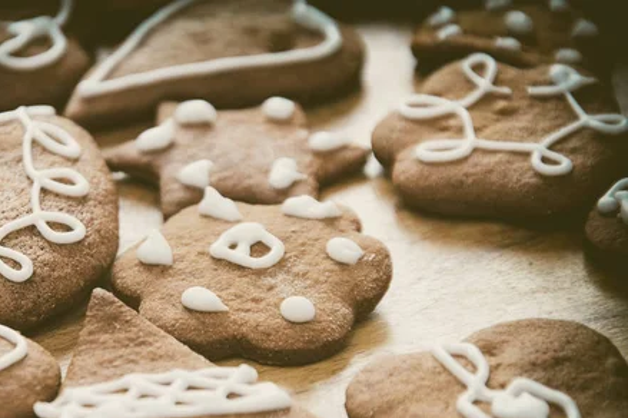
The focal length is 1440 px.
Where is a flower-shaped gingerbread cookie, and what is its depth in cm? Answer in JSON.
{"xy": [256, 276], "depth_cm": 30.9}
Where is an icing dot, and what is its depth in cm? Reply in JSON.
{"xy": [309, 208], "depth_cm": 32.2}
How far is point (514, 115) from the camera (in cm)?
34.5
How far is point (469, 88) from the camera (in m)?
0.354
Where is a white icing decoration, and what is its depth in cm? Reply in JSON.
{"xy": [158, 400], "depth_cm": 28.0}
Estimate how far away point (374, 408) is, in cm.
28.3
